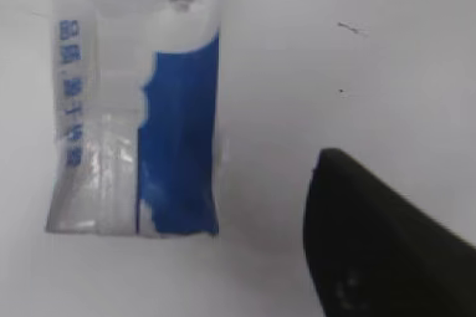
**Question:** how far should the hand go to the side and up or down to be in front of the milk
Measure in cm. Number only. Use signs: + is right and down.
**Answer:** (-0.3, -2.4)

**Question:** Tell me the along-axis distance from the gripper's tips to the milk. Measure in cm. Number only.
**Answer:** 0.6

